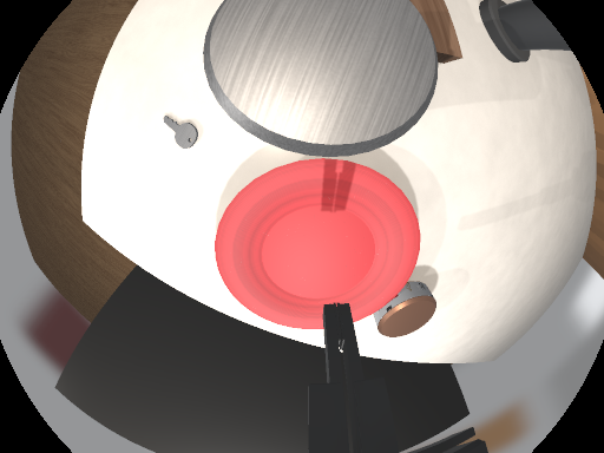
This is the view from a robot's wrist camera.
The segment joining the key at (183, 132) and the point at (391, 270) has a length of 24.4 cm.
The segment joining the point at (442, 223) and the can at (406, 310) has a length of 10.9 cm.
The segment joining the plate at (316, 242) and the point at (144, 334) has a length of 51.6 cm.
